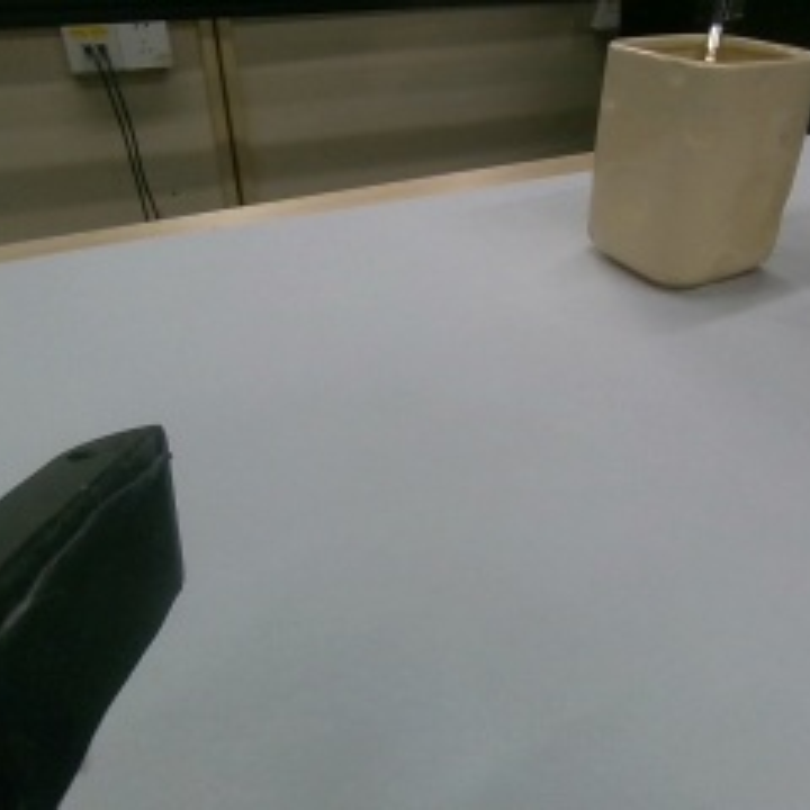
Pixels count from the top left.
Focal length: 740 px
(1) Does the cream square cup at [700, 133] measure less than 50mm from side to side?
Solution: no
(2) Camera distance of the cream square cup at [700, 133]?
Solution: 326mm
